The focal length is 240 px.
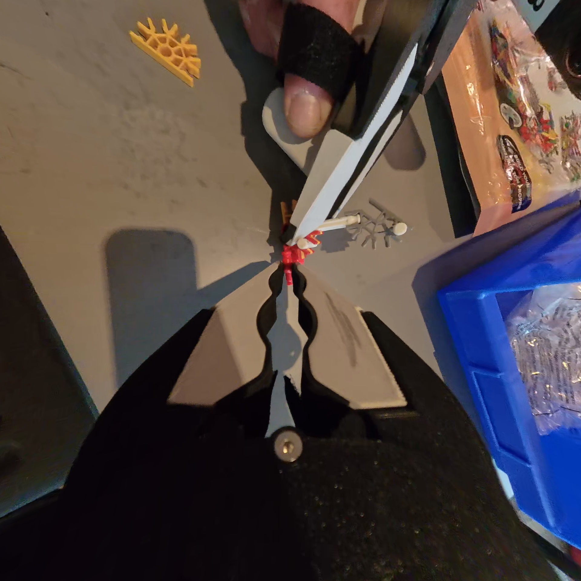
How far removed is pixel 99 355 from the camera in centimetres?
14.0

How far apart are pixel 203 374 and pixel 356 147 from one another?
0.376 ft

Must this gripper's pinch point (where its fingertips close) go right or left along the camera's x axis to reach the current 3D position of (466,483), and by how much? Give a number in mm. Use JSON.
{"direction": "right", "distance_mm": 35}

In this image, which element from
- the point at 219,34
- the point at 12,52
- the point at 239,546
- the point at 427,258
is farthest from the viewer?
the point at 427,258

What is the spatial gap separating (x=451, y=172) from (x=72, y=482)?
0.979 ft

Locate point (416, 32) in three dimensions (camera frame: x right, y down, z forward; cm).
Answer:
(4.6, -9.4, 8.9)

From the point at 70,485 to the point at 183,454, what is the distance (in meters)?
0.023

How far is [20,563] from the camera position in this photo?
12.5 cm

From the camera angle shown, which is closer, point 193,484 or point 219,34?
point 193,484

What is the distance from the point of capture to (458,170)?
8.91 inches

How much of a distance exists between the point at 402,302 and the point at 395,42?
0.542 feet

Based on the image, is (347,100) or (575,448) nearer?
(347,100)

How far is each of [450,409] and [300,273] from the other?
8.1 cm

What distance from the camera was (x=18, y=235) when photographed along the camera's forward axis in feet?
0.423

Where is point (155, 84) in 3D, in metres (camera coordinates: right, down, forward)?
(-0.083, -0.126, 0.149)

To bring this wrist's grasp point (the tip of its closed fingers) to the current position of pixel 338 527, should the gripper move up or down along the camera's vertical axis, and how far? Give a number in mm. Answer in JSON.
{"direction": "down", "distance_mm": 55}

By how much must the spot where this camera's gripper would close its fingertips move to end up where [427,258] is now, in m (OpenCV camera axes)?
(0.121, -0.014, 0.063)

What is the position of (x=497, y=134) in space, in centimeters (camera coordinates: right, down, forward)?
(18.3, -13.8, 21.6)

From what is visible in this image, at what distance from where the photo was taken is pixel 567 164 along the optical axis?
0.261m

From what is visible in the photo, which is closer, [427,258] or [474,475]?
[474,475]

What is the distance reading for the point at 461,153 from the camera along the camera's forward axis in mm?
202

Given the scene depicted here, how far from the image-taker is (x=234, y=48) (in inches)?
6.44

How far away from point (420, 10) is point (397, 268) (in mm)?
151

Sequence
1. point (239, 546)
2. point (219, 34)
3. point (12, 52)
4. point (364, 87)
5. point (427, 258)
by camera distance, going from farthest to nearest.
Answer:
point (427, 258) → point (219, 34) → point (12, 52) → point (364, 87) → point (239, 546)

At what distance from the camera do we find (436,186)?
0.715ft

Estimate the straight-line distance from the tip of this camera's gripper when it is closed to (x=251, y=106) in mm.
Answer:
116

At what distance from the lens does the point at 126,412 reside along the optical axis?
61mm
